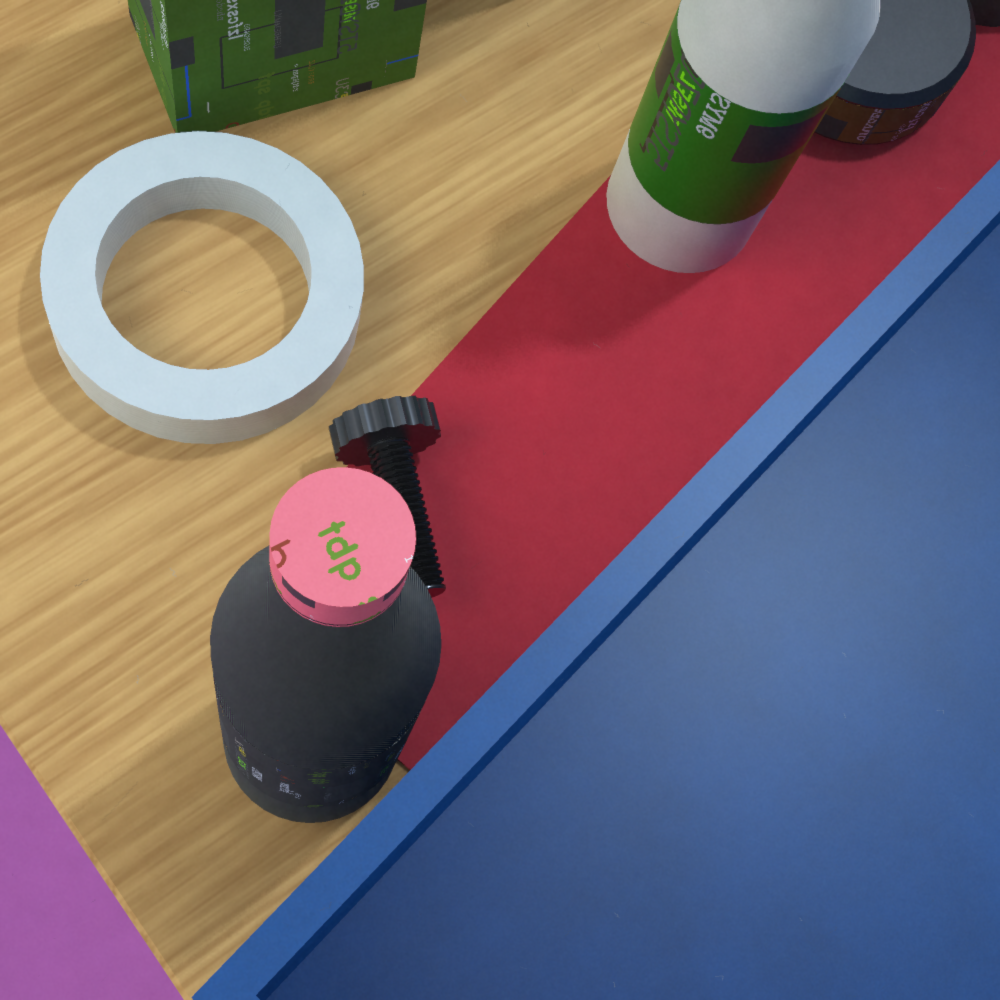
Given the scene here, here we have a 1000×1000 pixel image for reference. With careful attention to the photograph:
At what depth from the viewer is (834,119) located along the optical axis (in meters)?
0.634

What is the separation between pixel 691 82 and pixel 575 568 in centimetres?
17.4

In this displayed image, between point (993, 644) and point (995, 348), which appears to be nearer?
point (993, 644)

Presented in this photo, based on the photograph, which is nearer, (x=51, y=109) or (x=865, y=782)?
(x=865, y=782)

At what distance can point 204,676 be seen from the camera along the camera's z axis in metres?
0.551

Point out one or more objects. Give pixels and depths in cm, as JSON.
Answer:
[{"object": "bolt", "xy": [390, 458], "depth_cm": 55.6}]

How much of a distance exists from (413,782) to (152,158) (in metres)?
0.300

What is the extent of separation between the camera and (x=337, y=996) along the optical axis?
1.702 ft

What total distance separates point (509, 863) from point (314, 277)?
0.217 metres

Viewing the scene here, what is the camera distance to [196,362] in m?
0.586

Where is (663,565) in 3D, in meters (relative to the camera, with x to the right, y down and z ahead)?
(0.041, 0.016, 0.403)

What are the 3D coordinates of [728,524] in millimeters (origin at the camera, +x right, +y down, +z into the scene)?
(84, 9, 589)

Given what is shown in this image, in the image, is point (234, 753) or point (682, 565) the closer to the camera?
point (234, 753)

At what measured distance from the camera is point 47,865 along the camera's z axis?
1167mm

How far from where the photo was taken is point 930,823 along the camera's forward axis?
564 mm

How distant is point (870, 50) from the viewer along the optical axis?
2.052 feet

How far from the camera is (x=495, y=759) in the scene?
1.805 feet

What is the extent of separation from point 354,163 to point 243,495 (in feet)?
0.465
